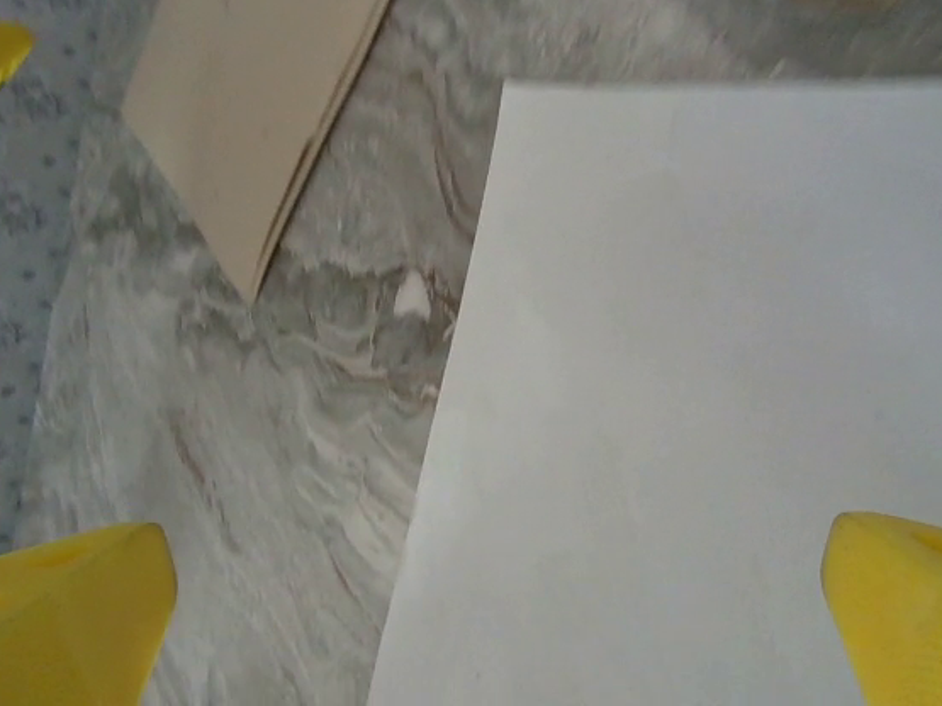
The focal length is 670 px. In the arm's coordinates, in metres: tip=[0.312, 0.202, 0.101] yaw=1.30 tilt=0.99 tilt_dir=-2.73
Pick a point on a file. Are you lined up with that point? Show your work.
File: at (745, 401)
Going straight down, the gripper lands at: (754, 517)
Error right in the image ~ 0.002 m
Error up in the image ~ 0.026 m
Image right, in the arm's axes = (cos(yaw), sin(yaw)) = (cos(1.30), sin(1.30)) = (0.267, 0.964)
Image up, in the arm's axes = (-sin(yaw), cos(yaw)) = (-0.964, 0.267)
Move = error right * image right + error up * image up = 0.002 * (0.267, 0.964) + 0.026 * (-0.964, 0.267) = (-0.025, 0.009) m
New position = tip + move = (0.312, 0.202) + (-0.025, 0.009) = (0.287, 0.211) m
Length of the move = sqrt((-0.025)**2 + 0.009**2) = 0.027 m
Lined up (within 0.02 m)? 0.027 >= 0.02, so no
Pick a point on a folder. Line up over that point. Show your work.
Folder: at (270, 44)
Going straight down, the gripper lands at: (754, 517)
Error right in the image ~ -0.236 m
Error up in the image ~ 0.243 m
Image right, in the arm's axes = (cos(yaw), sin(yaw)) = (cos(1.30), sin(1.30)) = (0.267, 0.964)
Image up, in the arm's axes = (-sin(yaw), cos(yaw)) = (-0.964, 0.267)
Move = error right * image right + error up * image up = -0.236 * (0.267, 0.964) + 0.243 * (-0.964, 0.267) = (-0.297, -0.163) m
New position = tip + move = (0.312, 0.202) + (-0.297, -0.163) = (0.015, 0.039) m
Length of the move = sqrt((-0.297)**2 + (-0.163)**2) = 0.339 m
Lined up already (within 0.02 m)? 0.339 >= 0.02, so no
